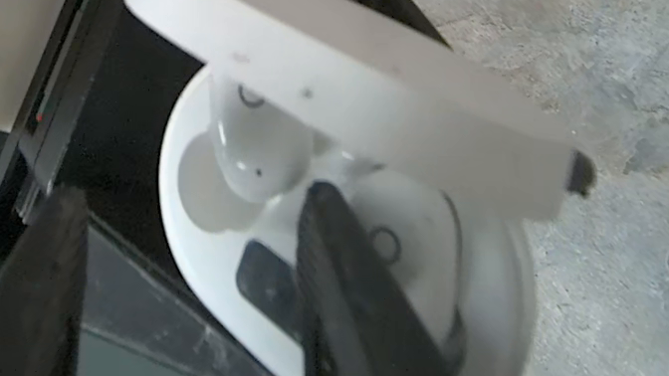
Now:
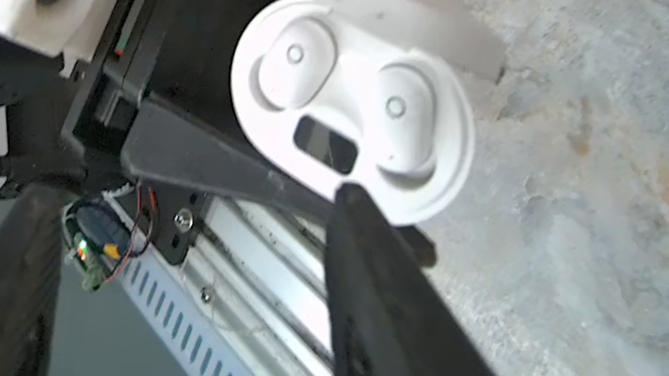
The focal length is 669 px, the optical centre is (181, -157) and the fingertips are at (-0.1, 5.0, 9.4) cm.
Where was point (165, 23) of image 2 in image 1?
[85, 83]
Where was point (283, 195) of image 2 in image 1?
[225, 370]
